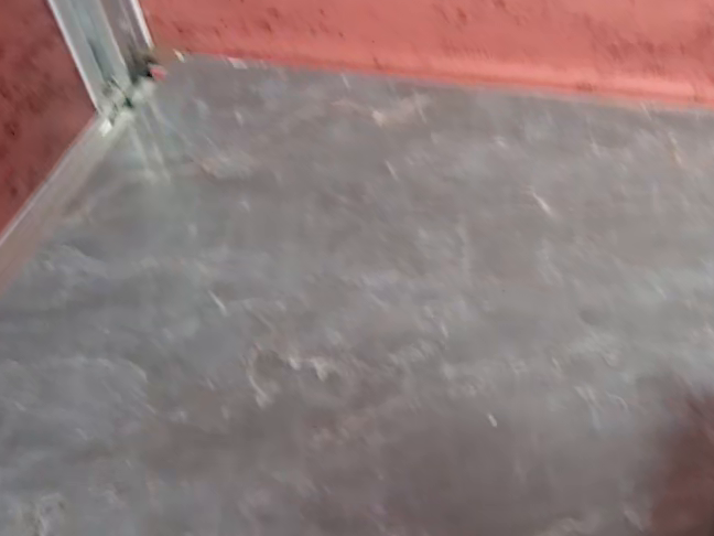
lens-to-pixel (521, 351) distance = 33cm
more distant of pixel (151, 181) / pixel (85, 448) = Pixel (151, 181)
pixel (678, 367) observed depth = 31cm
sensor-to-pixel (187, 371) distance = 35cm
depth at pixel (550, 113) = 43cm
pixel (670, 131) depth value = 40cm
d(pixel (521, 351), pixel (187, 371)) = 14cm
